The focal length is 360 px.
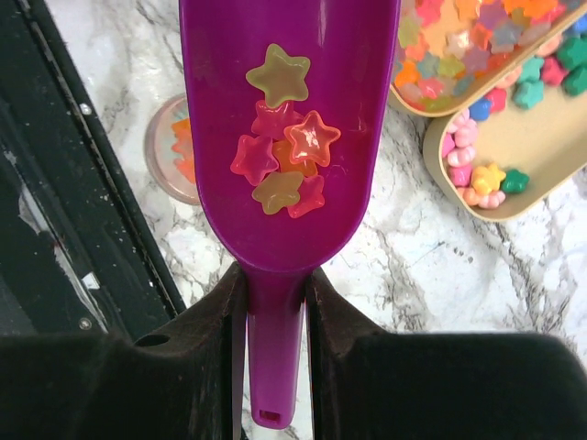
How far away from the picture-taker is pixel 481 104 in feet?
0.936

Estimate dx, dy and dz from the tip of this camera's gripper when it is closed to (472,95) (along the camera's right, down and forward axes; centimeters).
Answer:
(13.6, -11.3, 11.4)

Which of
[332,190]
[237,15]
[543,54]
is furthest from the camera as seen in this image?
[543,54]

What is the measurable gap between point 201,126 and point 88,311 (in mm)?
299

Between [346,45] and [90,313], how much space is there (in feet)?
1.124

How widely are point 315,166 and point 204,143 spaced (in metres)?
0.039

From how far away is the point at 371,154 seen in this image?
0.397 ft

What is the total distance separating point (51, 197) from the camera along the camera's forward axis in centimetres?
31.1

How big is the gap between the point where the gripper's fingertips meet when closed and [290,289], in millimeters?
18

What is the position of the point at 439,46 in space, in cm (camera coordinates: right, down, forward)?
(11.5, -14.2, 28.6)

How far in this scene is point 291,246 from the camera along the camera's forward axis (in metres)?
0.130

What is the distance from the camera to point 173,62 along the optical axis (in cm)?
28.8

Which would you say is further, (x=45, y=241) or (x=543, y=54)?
(x=45, y=241)

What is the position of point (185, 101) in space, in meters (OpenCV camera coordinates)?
(-0.060, -0.066, 0.195)

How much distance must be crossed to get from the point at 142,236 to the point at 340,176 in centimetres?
25.3

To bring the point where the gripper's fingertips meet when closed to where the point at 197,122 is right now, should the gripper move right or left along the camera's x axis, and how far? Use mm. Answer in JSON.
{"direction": "left", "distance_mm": 26}

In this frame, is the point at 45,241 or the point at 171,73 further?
the point at 45,241

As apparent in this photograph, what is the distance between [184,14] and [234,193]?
0.058 m

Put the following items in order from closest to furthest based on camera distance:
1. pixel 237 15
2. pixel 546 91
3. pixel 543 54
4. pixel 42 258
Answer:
pixel 237 15
pixel 543 54
pixel 546 91
pixel 42 258

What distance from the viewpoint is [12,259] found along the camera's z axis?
32.0 cm

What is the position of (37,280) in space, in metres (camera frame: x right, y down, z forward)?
(-0.238, 0.054, 0.327)

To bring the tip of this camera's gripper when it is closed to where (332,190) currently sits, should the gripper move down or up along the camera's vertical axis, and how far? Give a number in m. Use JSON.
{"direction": "up", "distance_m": 0.031}

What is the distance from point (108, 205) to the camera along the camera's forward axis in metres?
0.316

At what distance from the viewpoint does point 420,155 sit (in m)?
0.317

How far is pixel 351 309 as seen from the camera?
0.097m

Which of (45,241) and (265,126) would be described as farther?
(45,241)

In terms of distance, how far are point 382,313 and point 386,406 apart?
13.01 inches
